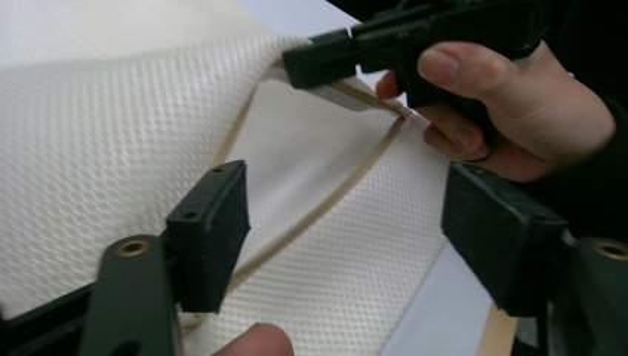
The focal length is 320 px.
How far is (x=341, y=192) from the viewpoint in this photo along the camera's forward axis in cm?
21.3

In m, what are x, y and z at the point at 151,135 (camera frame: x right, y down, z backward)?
(-0.074, -0.019, -0.146)

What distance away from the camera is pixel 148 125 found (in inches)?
5.79

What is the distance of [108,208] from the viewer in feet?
0.443

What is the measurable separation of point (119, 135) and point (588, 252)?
0.168 metres

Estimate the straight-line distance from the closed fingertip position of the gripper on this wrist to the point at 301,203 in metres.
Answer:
0.096

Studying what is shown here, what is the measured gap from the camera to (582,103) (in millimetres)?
177

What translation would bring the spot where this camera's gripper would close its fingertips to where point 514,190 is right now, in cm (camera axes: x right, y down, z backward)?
(4.3, -0.3, 2.8)

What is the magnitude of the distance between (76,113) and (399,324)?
19.6 centimetres

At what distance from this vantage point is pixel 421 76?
17.0cm

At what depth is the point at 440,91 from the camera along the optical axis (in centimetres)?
19.4

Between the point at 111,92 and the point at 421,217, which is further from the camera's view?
the point at 421,217

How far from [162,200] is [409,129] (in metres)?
0.199

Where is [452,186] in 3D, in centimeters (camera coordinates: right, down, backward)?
(4.6, 0.3, -10.4)

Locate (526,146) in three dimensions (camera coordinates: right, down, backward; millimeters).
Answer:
(129, -19, -192)

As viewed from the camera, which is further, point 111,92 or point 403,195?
point 403,195

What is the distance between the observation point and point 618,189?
0.190 m

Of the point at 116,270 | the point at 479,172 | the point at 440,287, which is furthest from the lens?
the point at 440,287

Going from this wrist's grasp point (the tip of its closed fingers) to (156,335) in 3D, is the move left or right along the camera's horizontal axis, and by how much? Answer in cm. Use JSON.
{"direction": "left", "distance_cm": 3.5}

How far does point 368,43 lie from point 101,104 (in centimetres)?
13.7

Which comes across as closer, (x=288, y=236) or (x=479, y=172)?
(x=479, y=172)

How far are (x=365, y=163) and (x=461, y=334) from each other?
0.124 metres

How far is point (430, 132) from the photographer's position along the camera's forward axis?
0.228 m

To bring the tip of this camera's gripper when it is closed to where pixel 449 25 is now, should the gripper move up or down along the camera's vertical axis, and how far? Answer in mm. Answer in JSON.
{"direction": "up", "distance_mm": 84}

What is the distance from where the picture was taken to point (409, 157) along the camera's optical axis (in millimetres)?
252

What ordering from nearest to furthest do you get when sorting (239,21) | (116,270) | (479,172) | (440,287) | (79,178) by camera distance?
1. (116,270)
2. (479,172)
3. (79,178)
4. (440,287)
5. (239,21)

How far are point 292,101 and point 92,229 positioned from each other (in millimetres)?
178
